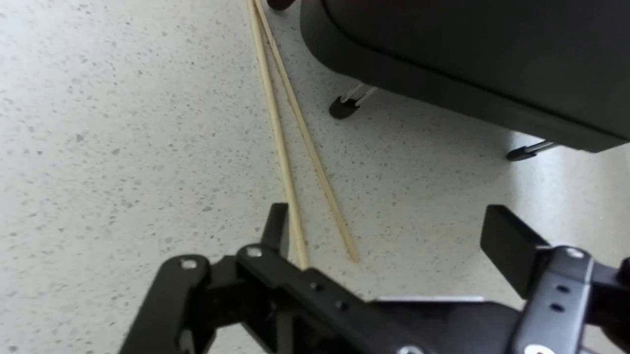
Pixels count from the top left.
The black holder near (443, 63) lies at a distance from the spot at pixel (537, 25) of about 5.0 cm.
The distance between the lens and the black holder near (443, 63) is 21.7 cm.
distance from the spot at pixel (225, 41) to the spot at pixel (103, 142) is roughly 11.5 cm
